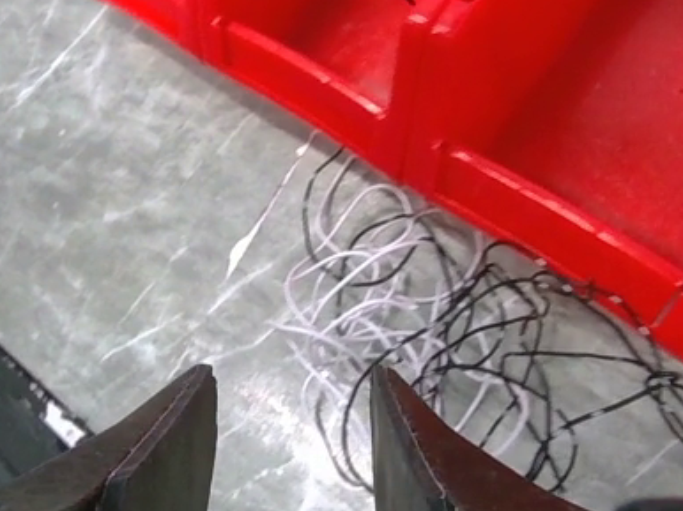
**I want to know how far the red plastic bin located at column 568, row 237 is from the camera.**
~23.2 cm

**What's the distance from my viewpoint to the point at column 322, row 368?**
~29.6 cm

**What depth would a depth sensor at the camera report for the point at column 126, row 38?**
~39.5 cm

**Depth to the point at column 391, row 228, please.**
~30.2 cm

